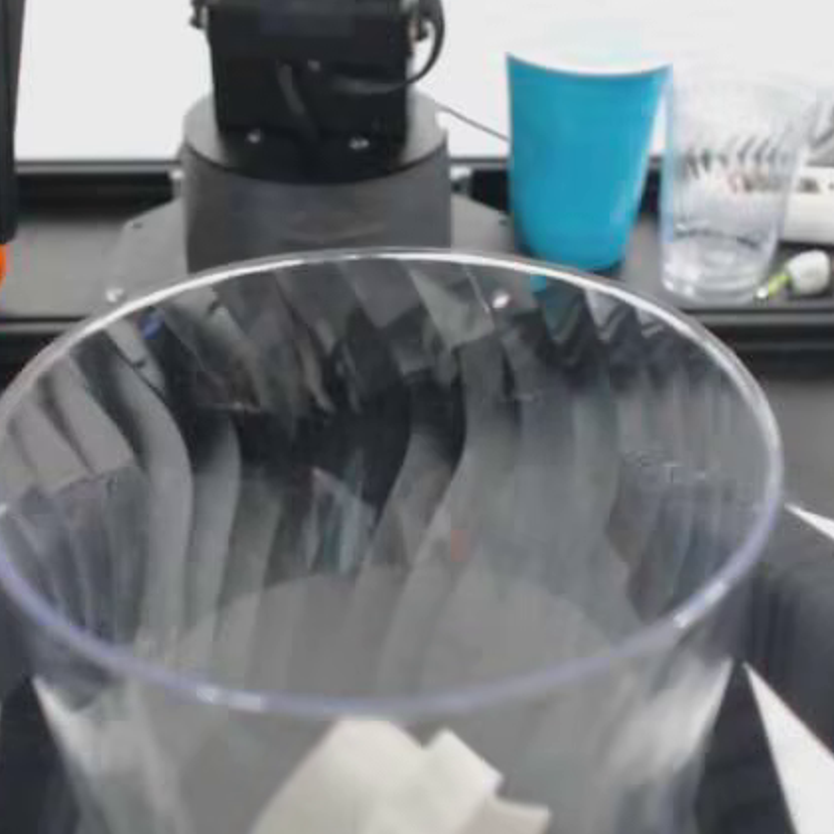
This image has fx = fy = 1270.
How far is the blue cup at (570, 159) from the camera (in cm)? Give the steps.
Actual size ~ 6.7 cm
Opposite edges: (511, 155), (646, 166)
Apparent size = sqrt((646 - 511)**2 + (166 - 155)**2) = 135 px
Depth = focal length * actual size / apparent size = 1270 * 6.7 / 135 = 63.0 cm
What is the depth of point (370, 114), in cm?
54.8
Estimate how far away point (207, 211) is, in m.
0.56
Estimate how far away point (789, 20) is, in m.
0.77
